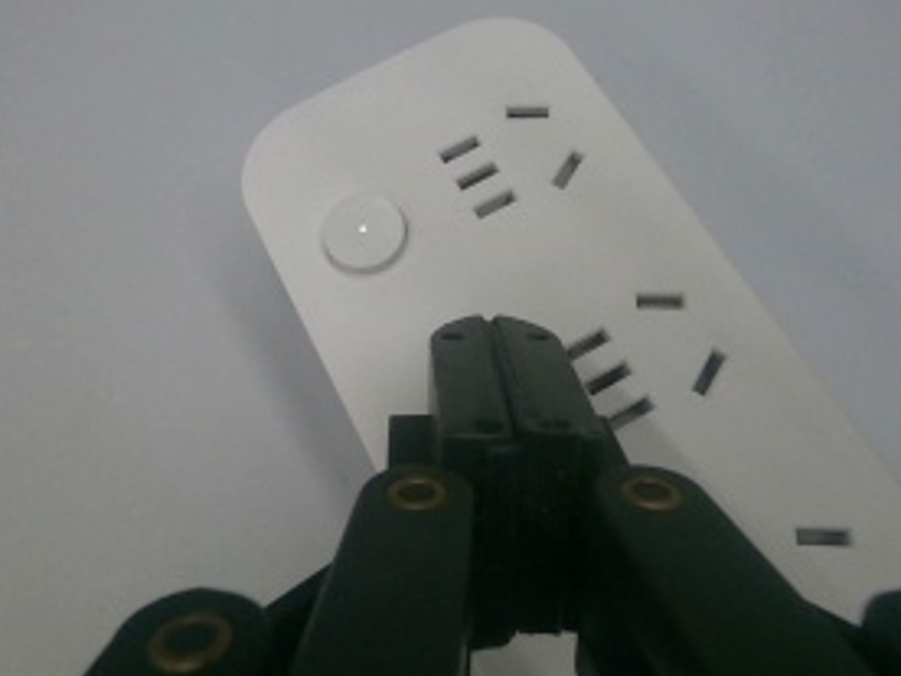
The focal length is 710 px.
Query: Which horizontal direction does the power strip take toward the round button in this image, right or left?
Result: Left.
Query: Is the round button less than 0.03 m wide? Yes or no?
Result: Yes.
